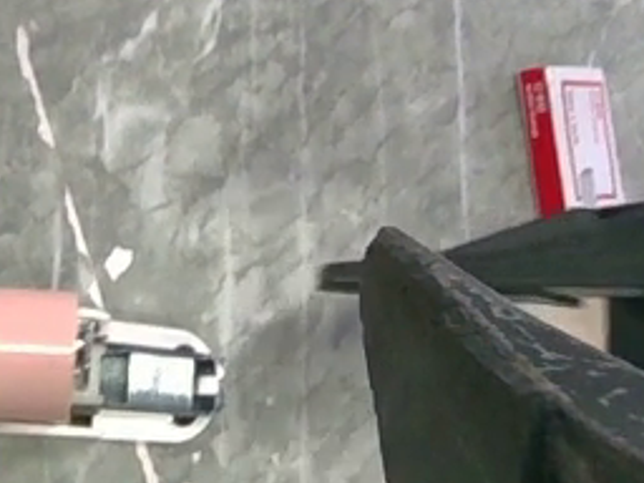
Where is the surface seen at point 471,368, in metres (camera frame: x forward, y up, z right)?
(0.104, -0.011, 0.013)

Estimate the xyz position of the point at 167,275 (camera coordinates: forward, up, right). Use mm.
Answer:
(282, -9, -41)

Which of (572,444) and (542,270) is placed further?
(542,270)

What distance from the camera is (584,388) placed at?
0.314 feet

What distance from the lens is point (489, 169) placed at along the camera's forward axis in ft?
1.265

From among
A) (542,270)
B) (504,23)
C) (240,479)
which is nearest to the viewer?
(542,270)

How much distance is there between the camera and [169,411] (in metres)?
0.259

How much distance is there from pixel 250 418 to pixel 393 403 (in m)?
0.169

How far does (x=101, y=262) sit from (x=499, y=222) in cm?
16.4

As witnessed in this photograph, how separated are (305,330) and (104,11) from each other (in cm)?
10.6

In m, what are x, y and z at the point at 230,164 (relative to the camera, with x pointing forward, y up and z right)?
(0.302, 0.021, -0.026)

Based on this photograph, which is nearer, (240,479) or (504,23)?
(240,479)

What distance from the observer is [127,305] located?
0.272 metres

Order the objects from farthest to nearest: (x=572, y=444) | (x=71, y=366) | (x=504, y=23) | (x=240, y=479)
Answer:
(x=504, y=23) → (x=240, y=479) → (x=71, y=366) → (x=572, y=444)

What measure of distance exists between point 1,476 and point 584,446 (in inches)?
7.42

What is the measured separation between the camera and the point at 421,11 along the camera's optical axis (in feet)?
1.215

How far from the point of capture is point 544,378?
3.84 inches

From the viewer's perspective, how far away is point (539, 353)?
105 millimetres

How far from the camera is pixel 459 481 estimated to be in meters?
0.109

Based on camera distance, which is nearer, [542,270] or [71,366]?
[71,366]

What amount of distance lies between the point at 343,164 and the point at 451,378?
0.228 metres

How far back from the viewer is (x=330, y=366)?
0.320m
